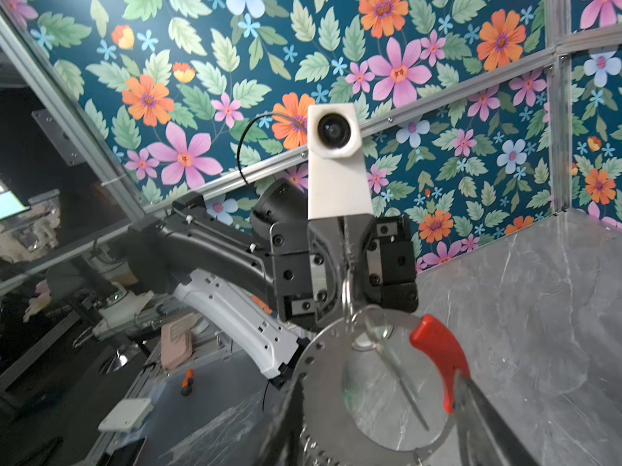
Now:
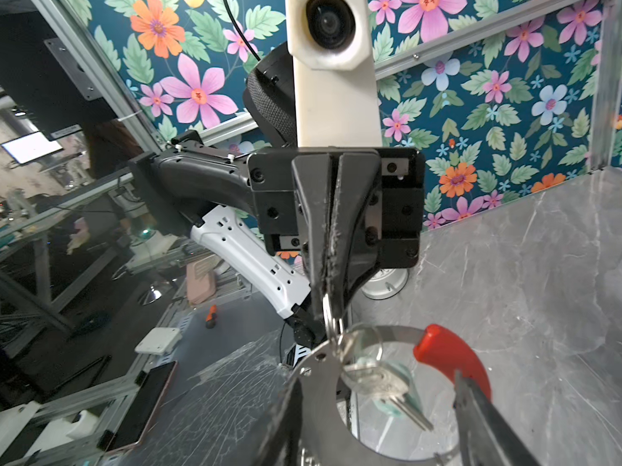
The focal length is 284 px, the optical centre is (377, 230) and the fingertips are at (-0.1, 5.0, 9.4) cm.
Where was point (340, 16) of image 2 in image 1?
[341, 126]
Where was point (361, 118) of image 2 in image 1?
[356, 191]
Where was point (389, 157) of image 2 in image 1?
[381, 223]
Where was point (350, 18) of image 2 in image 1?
[347, 126]
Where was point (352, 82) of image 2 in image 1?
[349, 164]
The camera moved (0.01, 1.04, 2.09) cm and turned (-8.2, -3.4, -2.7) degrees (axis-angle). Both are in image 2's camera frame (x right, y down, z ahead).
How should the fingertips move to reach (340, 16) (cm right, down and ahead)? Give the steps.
Same point in image 1: (341, 126)
Lens distortion: small, but non-square pixels can throw off triangulation
Estimated depth ≈ 11.8 cm
Right of the camera ≈ -1.6 cm
Down from the camera ≈ -8.3 cm
From the fingertips = (right, down, depth) - fingertips = (-1.6, -8.3, 11.8) - (-0.1, 5.0, 9.4) = (-1.5, -13.3, 2.4) cm
Would closing now pinch that exact spot? no
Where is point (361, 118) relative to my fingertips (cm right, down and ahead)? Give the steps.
Same point in image 1: (356, 191)
Lens distortion: small, but non-square pixels can throw off triangulation
Estimated depth ≈ 15.2 cm
Right of the camera ≈ -0.9 cm
Down from the camera ≈ -5.6 cm
From the fingertips = (right, down, depth) - fingertips = (-0.9, -5.6, 15.2) - (-0.1, 5.0, 9.4) = (-0.8, -10.6, 5.8) cm
Would closing now pinch that exact spot? no
